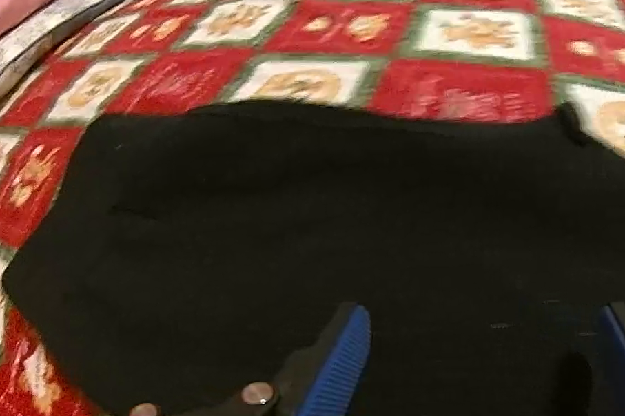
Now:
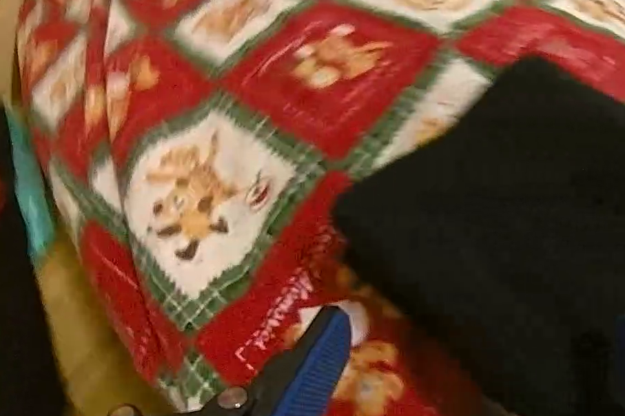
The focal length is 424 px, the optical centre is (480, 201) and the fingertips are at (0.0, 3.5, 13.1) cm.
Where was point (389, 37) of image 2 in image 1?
[59, 141]
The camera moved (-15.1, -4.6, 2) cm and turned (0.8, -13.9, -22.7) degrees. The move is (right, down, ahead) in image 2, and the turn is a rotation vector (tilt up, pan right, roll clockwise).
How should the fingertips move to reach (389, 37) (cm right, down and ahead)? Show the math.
Same point in image 1: (59, 141)
Lens distortion: too large to triangulate
Depth by eye ≈ 21.9 cm
Right of the camera ≈ -5.0 cm
Down from the camera ≈ -9.1 cm
Offset = (right, down, depth) - fingertips = (-5.0, -9.1, 21.9) - (0.0, 3.5, 13.1) = (-5.0, -12.6, 8.8) cm
Is that point where the fingertips would close? no
